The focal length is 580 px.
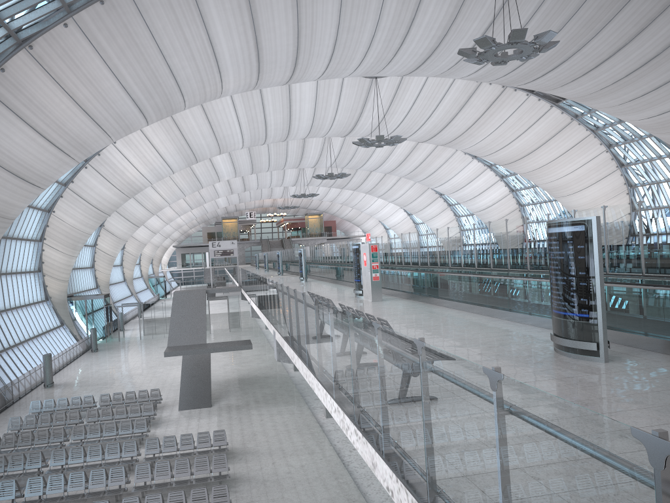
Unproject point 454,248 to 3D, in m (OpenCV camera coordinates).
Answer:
(3.80, -0.09, 18.47)

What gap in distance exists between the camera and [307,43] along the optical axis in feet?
92.4

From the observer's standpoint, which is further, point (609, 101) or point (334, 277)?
point (609, 101)

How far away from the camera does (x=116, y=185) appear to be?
43.9 m

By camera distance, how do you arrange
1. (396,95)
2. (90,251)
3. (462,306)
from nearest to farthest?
1. (462,306)
2. (396,95)
3. (90,251)

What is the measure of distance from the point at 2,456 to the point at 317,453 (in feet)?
32.2

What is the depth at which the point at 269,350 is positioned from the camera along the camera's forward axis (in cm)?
4032

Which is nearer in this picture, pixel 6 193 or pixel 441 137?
pixel 6 193

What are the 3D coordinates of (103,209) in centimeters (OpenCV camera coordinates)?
(-1800, -328, 4515)

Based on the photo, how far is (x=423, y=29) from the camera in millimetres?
28964

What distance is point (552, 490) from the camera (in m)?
2.16

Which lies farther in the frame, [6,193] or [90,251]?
[90,251]

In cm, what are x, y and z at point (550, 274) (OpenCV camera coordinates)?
(310, 33, 834)

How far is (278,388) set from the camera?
1136 inches

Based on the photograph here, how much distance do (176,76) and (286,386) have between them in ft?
52.0

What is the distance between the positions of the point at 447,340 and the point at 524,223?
5.58 metres

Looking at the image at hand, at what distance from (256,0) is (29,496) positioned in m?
20.2

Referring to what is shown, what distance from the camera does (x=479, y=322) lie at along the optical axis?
1188 centimetres

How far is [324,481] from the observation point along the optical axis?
16.7 meters

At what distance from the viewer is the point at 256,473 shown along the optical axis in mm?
17660

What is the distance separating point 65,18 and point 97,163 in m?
20.6

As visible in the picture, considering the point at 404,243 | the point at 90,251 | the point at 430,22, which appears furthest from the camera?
the point at 90,251

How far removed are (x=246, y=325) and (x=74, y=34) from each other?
1455 inches
